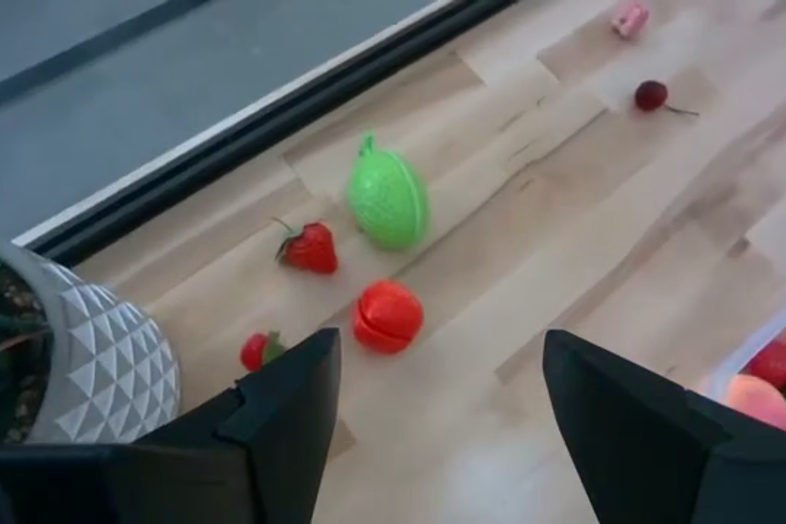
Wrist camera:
how far left right up down to get on the potted plant
Give it in inches. Round it.
left 6, down 2
I'd like to know the vertical offset, gripper frame, from my fingers' line to the tiny red strawberry at 262,348. Give it in inches. Round it.
down 4
Tell me whether the jaws would still fall short of the tiny red strawberry at 262,348 once pushed 10 inches along their axis.
No
How far ahead along the tool axis is the potted plant from the TCP (inches)? Round it. Just the number.
2
Horizontally speaking, is the tiny red strawberry at 262,348 right of the tool tip?
No
